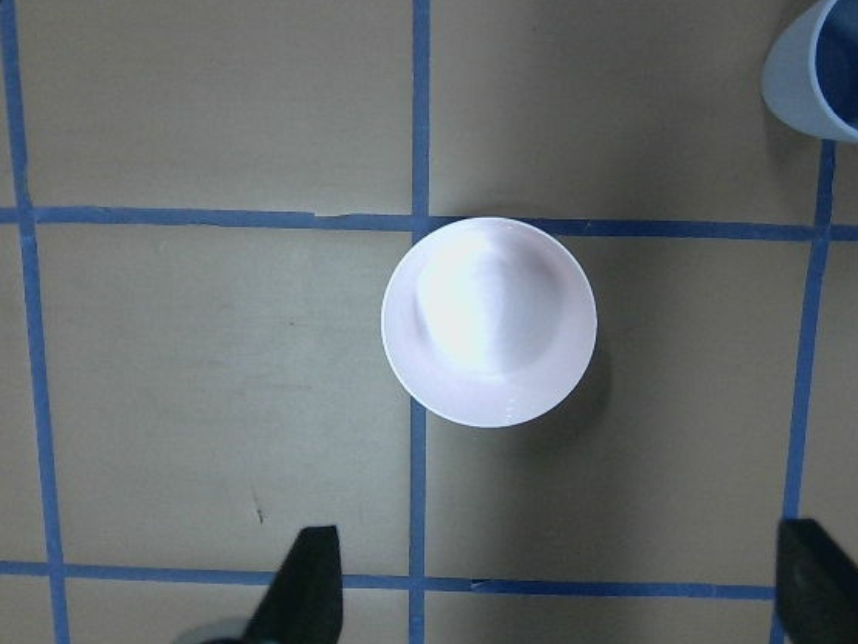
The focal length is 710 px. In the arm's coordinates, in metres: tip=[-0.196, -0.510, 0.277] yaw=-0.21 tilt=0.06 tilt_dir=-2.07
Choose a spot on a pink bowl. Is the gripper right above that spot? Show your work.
Pink bowl: pixel (489, 322)
Where the gripper would land: (526, 300)
Offset right in the image ≈ -0.022 m
Offset up in the image ≈ -0.014 m
Image right, in the arm's axes = (cos(yaw), sin(yaw)) = (cos(-0.21), sin(-0.21)) = (0.978, -0.208)
Image up, in the arm's axes = (-sin(yaw), cos(yaw)) = (0.208, 0.978)
Move = offset right * image right + offset up * image up = -0.022 * (0.978, -0.208) + (-0.014) * (0.208, 0.978) = (-0.024, -0.009) m
New position = tip + move = (-0.196, -0.510) + (-0.024, -0.009) = (-0.220, -0.519) m
Length of the move = sqrt((-0.024)^2 + (-0.009)^2) = 0.026 m
Lined up (within 0.02 m)? 0.026 >= 0.02, so no
